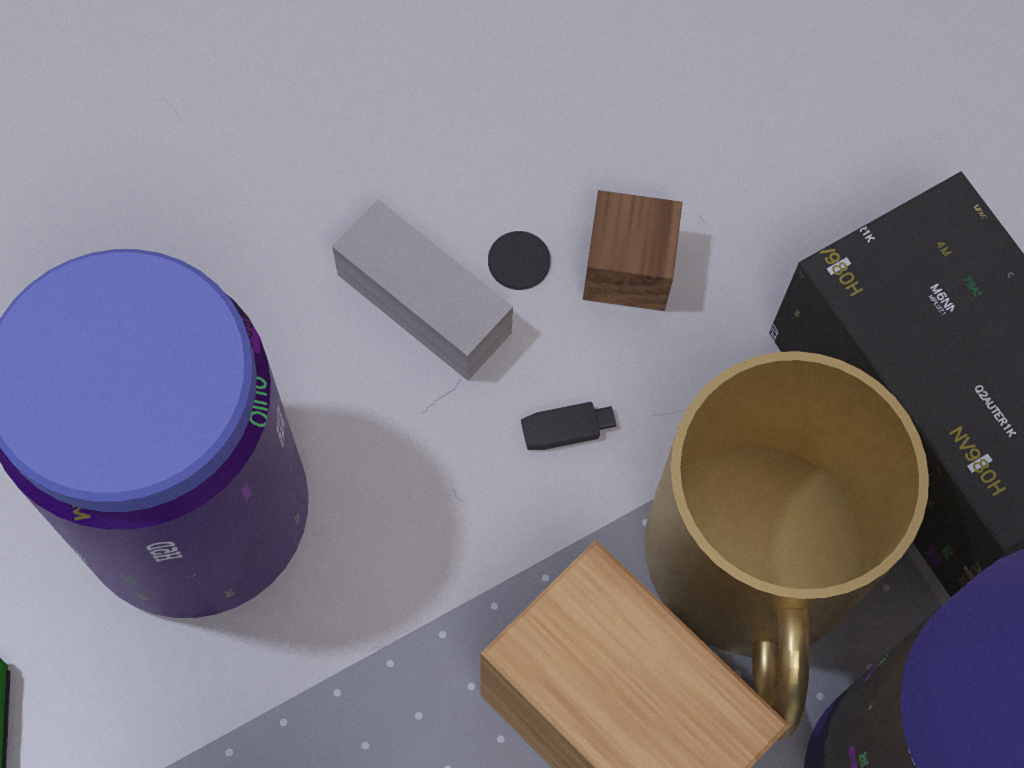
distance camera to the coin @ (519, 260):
67.5 cm
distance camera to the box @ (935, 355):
59.2 cm
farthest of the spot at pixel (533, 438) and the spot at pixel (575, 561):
The spot at pixel (533, 438)
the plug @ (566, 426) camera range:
64.8 cm
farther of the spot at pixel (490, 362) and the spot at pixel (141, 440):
The spot at pixel (490, 362)
